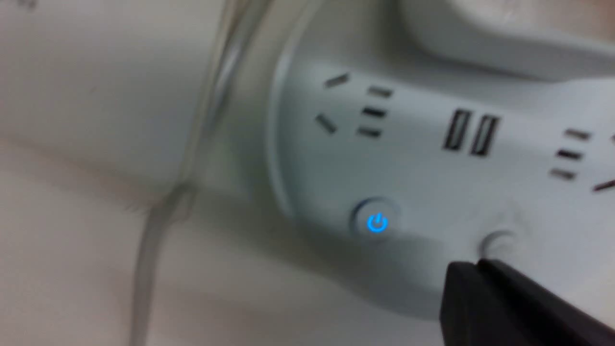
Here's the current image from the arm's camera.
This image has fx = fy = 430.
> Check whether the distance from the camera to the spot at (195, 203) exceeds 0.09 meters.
yep
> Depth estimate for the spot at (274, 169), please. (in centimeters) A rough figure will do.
Roughly 16 centimeters from the viewpoint.
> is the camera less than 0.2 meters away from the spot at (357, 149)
yep
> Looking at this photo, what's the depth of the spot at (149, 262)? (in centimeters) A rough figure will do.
19 centimeters from the camera.
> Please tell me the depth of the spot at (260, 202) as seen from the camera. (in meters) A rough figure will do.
0.18 meters or so.
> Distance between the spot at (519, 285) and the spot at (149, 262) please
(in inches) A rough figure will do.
They're about 6 inches apart.
